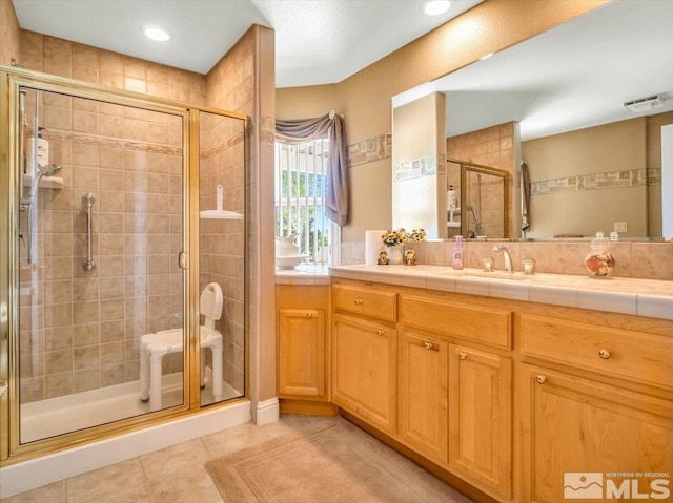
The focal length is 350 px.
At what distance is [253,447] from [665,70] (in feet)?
8.56

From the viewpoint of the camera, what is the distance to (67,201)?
2365mm

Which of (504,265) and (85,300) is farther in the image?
(85,300)

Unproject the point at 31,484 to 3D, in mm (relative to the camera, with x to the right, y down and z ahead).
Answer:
(-1410, 1078, 1636)

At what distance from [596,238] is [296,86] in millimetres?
2520

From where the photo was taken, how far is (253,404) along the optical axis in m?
2.24

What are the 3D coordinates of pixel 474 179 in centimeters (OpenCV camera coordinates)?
(82, -43, 211)

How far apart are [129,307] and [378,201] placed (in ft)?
6.48

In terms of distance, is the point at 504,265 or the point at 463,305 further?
the point at 504,265

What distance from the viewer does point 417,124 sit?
240 centimetres

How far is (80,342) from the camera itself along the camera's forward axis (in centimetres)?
243

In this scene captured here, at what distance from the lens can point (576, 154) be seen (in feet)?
5.53

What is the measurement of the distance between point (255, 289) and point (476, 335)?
1.35m

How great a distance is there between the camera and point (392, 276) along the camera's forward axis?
5.85 ft

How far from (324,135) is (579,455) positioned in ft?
8.83

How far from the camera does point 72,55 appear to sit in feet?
7.97

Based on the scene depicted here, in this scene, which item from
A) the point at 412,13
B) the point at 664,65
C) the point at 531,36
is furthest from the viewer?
the point at 412,13

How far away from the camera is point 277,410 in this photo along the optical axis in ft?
7.44

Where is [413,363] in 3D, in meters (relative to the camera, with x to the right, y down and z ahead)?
(0.37, 0.54, 1.70)

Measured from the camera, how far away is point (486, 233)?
204cm

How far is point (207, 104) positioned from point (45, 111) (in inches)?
44.6

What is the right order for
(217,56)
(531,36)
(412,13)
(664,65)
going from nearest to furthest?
(664,65), (531,36), (412,13), (217,56)

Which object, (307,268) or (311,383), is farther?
(307,268)
